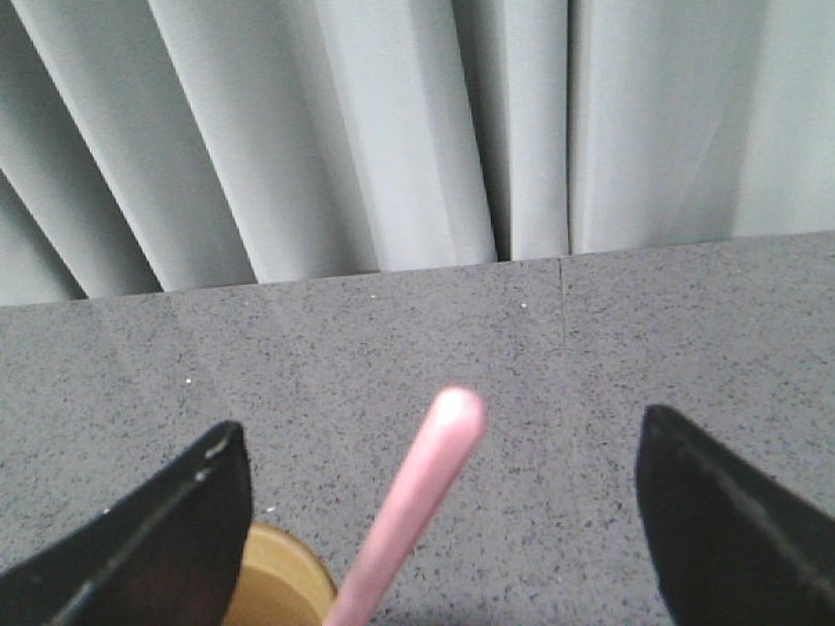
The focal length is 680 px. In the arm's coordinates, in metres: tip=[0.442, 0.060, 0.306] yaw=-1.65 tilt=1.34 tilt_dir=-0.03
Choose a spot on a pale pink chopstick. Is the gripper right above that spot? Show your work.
Pale pink chopstick: pixel (452, 429)
Spot straight below the gripper: (455, 465)
Gap right in the picture ≈ 0.004 m
Gap up in the picture ≈ -0.009 m (measured in the arm's xy plane; from this camera angle, the point appears above the landing spot)
Picture right, in the arm's axes = (cos(yaw), sin(yaw)) = (cos(-1.65), sin(-1.65)) = (-0.079, -0.997)
Picture up, in the arm's axes = (-sin(yaw), cos(yaw)) = (0.997, -0.079)
Move = gap right × picture right + gap up × picture up = 0.004 × (-0.079, -0.997) + (-0.009) × (0.997, -0.079) = (-0.009, -0.003) m
Goal = tip + move = (0.442, 0.060) + (-0.009, -0.003) = (0.433, 0.057) m
Length of the move = √((-0.009)² + (-0.003)²) = 0.009 m
Lined up (within 0.02 m)? 0.009 < 0.02, so yes
